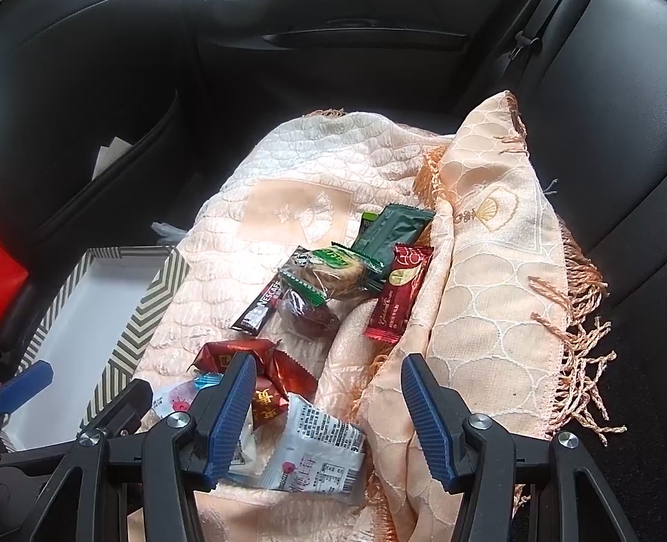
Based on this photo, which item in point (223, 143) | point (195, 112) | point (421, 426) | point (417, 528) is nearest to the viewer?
point (421, 426)

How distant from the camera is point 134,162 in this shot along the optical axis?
18.37 inches

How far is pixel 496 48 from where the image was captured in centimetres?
41.0

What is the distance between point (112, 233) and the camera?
46.6 centimetres

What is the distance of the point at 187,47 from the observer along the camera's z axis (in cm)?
53.2

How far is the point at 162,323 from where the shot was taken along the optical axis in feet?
0.96

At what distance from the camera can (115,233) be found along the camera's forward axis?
471mm

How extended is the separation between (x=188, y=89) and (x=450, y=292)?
72.5 centimetres

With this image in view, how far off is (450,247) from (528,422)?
0.16 meters

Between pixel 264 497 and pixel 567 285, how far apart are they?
0.779 ft

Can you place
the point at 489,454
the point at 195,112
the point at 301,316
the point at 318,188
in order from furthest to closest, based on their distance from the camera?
1. the point at 195,112
2. the point at 318,188
3. the point at 301,316
4. the point at 489,454

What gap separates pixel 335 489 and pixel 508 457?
149mm

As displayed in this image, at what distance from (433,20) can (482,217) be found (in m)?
0.48

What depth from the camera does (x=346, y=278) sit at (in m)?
0.24

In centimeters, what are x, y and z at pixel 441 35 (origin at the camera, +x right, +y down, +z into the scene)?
(20.2, -44.0, 44.7)

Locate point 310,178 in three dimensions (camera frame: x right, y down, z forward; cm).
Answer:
(-3.0, -12.5, 41.5)

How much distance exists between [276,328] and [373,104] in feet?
1.71

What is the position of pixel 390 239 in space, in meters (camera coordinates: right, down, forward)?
(0.050, -0.028, 0.277)

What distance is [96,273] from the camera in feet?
1.27

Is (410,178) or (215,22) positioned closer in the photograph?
(410,178)

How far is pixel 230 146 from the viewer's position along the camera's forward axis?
777 millimetres

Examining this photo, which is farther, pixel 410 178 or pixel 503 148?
pixel 410 178

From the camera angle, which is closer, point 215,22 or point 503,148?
point 503,148
